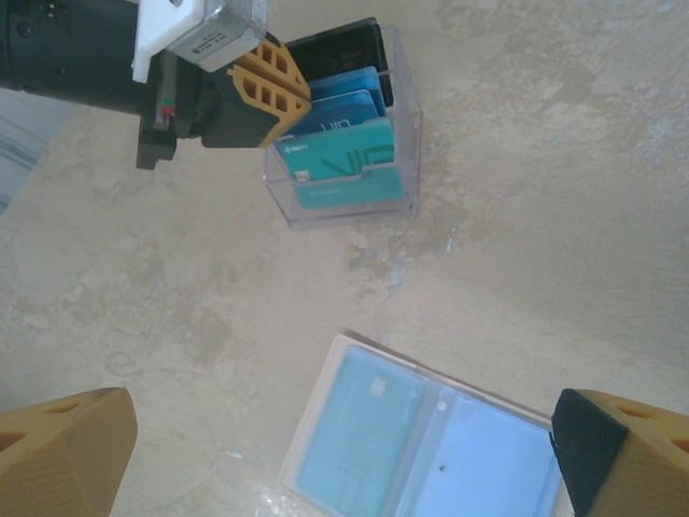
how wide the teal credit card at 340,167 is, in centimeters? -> Approx. 5.5 centimeters.
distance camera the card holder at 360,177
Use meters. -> Approx. 0.289 meters.
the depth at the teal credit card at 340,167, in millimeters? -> Approx. 305 millimeters.
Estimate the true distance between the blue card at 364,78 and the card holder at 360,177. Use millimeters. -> Approx. 66 millimeters.
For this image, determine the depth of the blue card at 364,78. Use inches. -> Approx. 11.1 inches.
